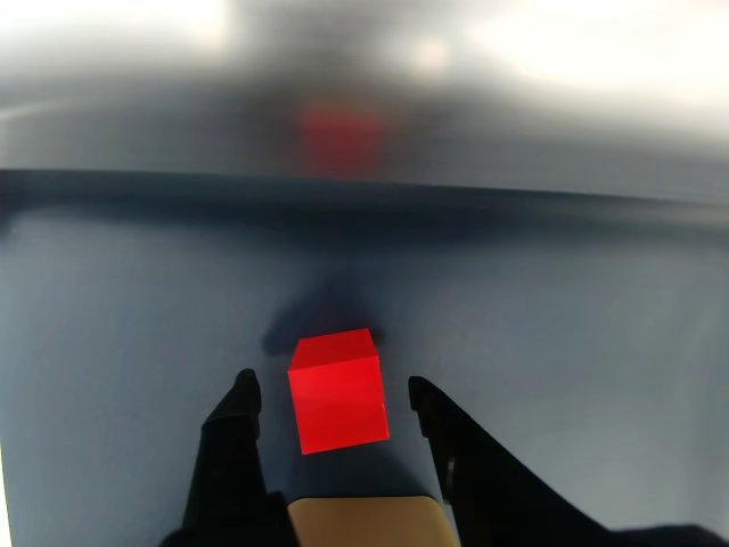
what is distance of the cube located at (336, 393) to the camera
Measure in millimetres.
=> 103mm
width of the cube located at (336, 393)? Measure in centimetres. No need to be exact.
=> 3cm
